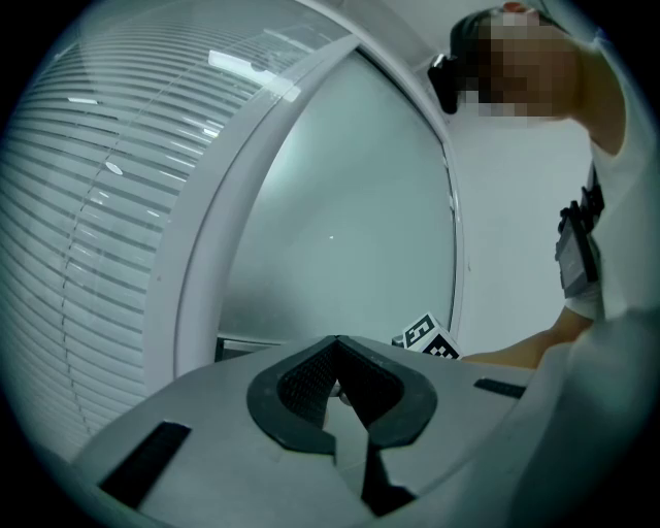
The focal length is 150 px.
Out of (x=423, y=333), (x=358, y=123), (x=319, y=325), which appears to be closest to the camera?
(x=423, y=333)

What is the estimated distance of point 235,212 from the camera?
152mm

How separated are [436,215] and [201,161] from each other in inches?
32.45

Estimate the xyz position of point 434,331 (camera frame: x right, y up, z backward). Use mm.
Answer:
(137, -93, -175)

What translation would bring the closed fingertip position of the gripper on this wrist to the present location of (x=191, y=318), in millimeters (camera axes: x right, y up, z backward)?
(-150, -4, -11)

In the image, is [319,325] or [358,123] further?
[358,123]

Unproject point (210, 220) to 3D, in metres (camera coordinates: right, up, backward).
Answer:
(-0.122, 0.043, -0.132)

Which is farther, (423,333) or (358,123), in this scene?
(358,123)

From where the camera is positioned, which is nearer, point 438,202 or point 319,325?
point 319,325

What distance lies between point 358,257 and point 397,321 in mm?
241

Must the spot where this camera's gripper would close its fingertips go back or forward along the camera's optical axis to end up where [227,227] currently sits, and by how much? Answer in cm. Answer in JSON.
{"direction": "forward", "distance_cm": 3.6}

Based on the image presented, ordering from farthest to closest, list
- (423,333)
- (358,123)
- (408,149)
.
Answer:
(408,149) → (358,123) → (423,333)

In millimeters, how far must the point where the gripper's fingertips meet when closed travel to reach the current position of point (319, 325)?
183

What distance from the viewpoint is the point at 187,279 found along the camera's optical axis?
0.394 feet

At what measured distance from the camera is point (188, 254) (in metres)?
0.12

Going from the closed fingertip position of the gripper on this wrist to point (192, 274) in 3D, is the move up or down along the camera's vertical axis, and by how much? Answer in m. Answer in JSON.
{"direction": "up", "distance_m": 0.041}

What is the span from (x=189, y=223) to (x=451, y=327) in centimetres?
98.3

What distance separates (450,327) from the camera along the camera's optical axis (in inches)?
25.40

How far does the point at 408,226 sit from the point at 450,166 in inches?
34.61

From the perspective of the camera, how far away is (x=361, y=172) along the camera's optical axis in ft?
1.20

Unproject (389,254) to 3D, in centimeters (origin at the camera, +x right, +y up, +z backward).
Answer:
(15.7, 2.2, -40.8)

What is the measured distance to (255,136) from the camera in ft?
0.50

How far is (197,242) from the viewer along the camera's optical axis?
0.412ft

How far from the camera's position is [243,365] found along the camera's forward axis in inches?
2.54

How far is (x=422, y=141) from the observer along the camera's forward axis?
0.67 metres

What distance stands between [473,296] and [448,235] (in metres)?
0.41
